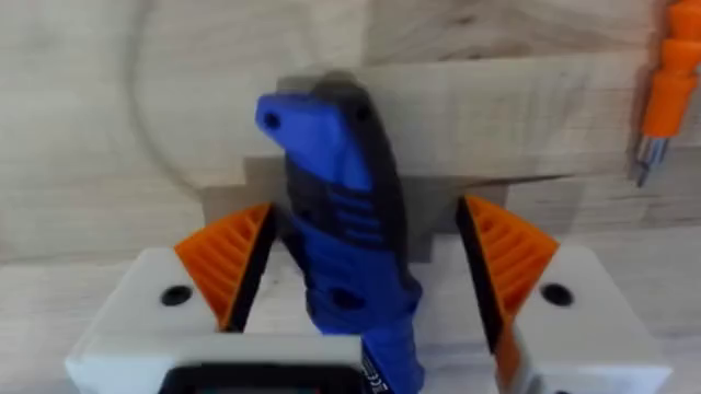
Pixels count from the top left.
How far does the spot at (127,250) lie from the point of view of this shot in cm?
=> I'd say 21.1 cm.
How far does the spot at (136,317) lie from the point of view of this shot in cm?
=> I'd say 13.3 cm.
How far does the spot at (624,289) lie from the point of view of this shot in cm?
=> I'd say 23.3 cm.
